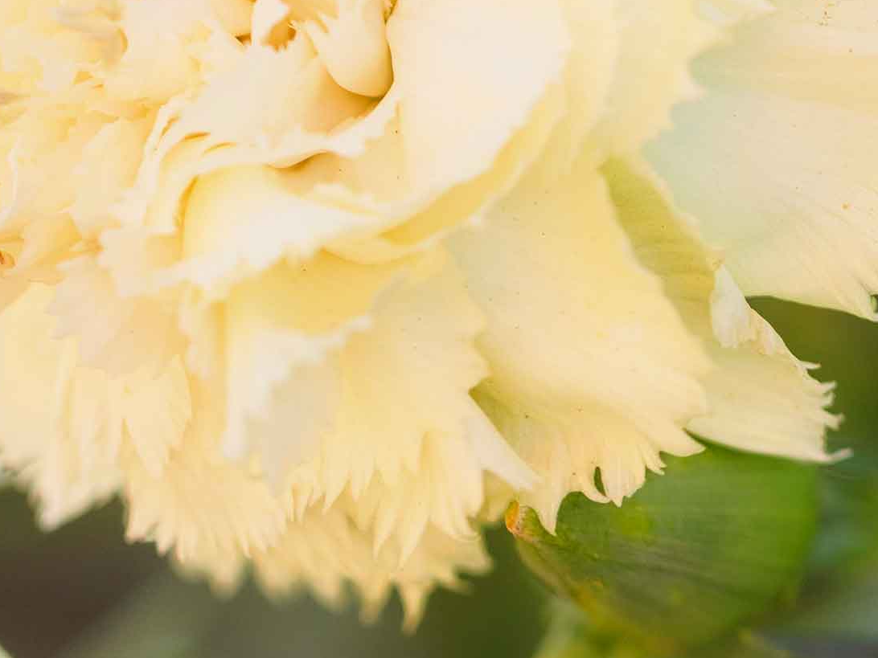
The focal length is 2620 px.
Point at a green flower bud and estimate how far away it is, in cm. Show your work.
Pixel: (667, 562)
Opposite edges: (535, 655), (815, 493)
Size in the image = √((815 - 535)² + (655 - 493)²) = 323 px
Actual size ≈ 1.6 cm
Distance from the camera = focal length · actual size / size in the image = 2620 · 1.6 / 323 = 13.0 cm
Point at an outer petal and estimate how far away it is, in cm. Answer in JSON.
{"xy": [843, 96], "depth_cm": 11.5}
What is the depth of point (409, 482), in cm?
11.7
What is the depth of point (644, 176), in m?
0.113
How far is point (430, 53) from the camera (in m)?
0.115
